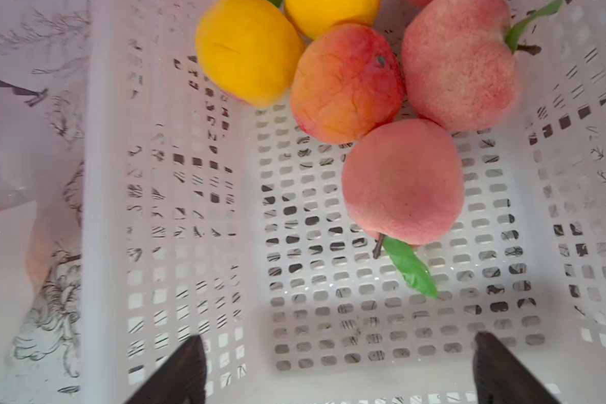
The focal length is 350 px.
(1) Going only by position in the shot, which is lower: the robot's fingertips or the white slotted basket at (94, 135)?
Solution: the robot's fingertips
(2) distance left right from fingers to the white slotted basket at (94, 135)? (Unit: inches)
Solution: left by 5.1
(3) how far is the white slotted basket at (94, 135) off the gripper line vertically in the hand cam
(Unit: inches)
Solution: up by 0.7
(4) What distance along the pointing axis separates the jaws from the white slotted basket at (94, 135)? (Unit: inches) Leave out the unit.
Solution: 4.0
